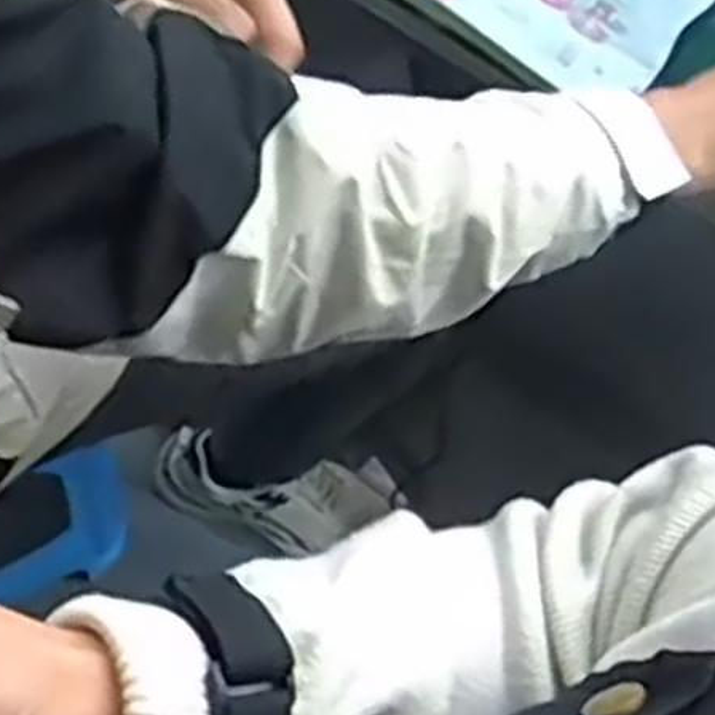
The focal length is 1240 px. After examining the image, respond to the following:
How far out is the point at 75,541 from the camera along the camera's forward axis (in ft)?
4.29

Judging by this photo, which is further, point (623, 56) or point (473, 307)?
point (623, 56)

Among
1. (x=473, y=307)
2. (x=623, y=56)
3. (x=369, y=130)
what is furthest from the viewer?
(x=623, y=56)

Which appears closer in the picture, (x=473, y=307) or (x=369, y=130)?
(x=369, y=130)

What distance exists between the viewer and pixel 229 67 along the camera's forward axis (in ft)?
1.75

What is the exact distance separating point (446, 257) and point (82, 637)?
0.35 metres

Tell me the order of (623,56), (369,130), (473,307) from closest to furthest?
(369,130) → (473,307) → (623,56)

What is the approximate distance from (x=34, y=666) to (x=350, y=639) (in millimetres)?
113

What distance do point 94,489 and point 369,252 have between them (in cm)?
80.3

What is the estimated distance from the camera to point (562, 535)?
38.5cm

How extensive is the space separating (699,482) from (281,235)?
25.1 cm

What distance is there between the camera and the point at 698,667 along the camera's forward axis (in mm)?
276

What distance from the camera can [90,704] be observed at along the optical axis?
0.29m

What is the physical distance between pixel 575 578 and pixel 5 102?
0.27 meters

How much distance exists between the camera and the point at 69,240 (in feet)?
1.60

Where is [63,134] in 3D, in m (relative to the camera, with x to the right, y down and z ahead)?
(-0.113, -0.085, 0.473)

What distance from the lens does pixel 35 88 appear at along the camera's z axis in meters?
0.46

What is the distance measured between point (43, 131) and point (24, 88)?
0.02m

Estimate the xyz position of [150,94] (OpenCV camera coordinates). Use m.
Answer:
(-0.083, -0.105, 0.499)

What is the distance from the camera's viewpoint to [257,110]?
20.91 inches

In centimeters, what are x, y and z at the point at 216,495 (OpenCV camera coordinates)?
(-16.2, 15.9, 140.8)

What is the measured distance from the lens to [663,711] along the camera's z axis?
0.881 ft
